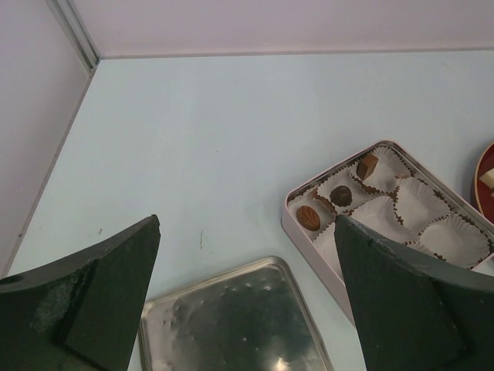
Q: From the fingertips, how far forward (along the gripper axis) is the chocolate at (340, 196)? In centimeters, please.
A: 16.2 cm
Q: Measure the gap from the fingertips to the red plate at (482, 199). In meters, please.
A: 0.403 m
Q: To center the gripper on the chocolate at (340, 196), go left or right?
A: right
